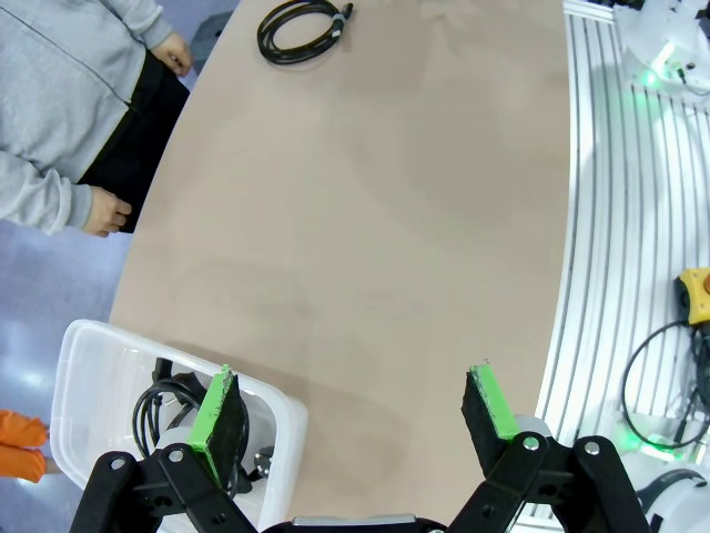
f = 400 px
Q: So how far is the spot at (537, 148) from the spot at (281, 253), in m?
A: 0.348
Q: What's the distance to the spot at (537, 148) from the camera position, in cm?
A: 44.8
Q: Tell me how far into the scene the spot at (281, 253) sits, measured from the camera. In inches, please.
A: 19.5
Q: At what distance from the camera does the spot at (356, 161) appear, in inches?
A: 19.6
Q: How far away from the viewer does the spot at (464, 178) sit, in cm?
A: 46.1
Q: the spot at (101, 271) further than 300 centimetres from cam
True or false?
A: False.
